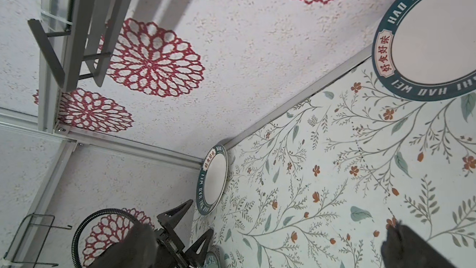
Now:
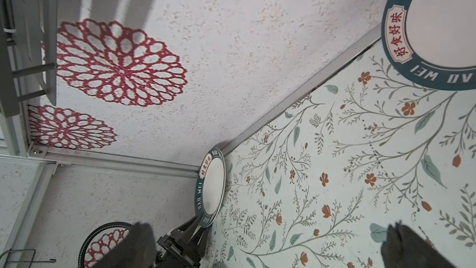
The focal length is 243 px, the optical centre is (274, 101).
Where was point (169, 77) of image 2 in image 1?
[189, 73]
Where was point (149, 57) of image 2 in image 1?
[174, 54]
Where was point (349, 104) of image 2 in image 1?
[342, 109]
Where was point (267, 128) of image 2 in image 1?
[270, 126]
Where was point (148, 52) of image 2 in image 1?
[175, 49]
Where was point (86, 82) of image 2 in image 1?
[117, 71]
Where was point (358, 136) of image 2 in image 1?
[347, 135]
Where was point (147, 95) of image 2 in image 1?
[167, 87]
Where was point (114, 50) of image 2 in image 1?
[146, 45]
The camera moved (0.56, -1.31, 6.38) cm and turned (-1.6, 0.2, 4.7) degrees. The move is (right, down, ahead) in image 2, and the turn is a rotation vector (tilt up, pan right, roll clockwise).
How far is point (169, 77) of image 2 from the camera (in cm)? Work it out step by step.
Match in image 1: (189, 73)
Lens distortion: small
Corrected for the turn = (189, 73) rotated by (1.6, -0.2, -4.7) degrees = (185, 73)
Parallax in x = 185 − 169 = 16 px
Pixels from centre = 185 − 274 = -89 px
Depth = (focal length × move right − pixels from centre × move ahead) / parallax = (243 × 0.56 − (-89) × 6.38) / 16 = (136.08 − (-567.82)) / 16 = 703.9 / 16 = 44.0 cm
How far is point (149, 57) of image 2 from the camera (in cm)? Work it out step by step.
Match in image 1: (174, 54)
Lens distortion: small
Corrected for the turn = (174, 54) rotated by (1.6, -0.2, -4.7) degrees = (169, 55)
Parallax in x = 169 − 149 = 20 px
Pixels from centre = 169 − 274 = -105 px
Depth = (focal length × move right − pixels from centre × move ahead) / parallax = (243 × 0.56 − (-105) × 6.38) / 20 = (136.08 − (-669.9)) / 20 = 805.98 / 20 = 40.3 cm
